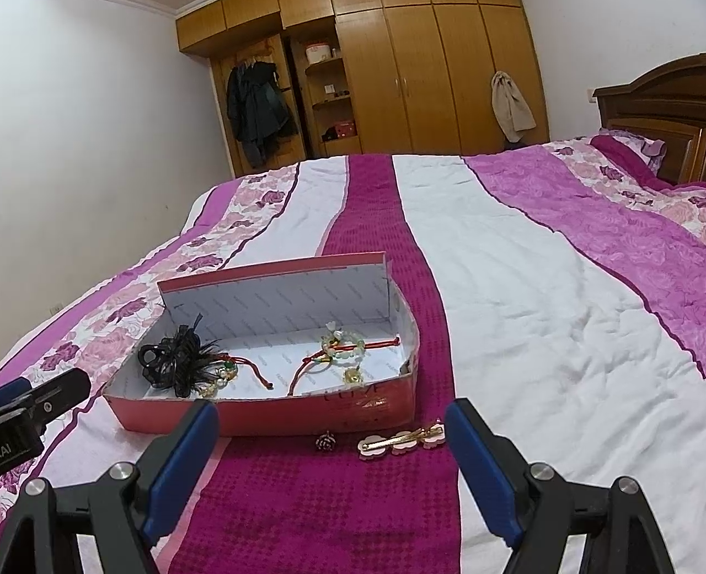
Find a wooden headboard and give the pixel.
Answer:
(688, 123)

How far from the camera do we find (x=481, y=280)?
0.418m

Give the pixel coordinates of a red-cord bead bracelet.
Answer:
[343,349]

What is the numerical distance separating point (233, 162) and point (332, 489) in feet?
11.444

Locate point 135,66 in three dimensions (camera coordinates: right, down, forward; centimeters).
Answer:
(-154.2, -168.1, 171.7)

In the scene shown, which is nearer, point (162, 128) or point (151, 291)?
point (151, 291)

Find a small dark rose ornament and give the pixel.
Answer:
[326, 443]

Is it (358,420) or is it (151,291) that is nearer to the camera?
(358,420)

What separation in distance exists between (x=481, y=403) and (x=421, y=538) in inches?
4.54

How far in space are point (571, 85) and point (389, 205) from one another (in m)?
1.948

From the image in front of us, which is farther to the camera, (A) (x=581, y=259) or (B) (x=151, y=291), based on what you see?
(B) (x=151, y=291)

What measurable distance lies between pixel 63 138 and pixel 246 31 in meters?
1.903

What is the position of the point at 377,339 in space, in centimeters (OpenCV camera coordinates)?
(2.5, 5.3, 34.3)

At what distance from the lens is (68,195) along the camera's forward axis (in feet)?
4.273

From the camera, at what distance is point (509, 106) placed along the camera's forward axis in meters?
2.122

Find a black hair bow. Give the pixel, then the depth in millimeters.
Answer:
[177,363], 287 millimeters

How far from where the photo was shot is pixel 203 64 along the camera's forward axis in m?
2.581

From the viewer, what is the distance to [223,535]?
0.514ft

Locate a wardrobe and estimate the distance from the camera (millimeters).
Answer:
(412,68), 2159 millimeters

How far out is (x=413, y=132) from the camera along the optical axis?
238.1 centimetres

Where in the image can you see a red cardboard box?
[274, 418]

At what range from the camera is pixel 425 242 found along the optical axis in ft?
1.943

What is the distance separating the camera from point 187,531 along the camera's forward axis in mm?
158
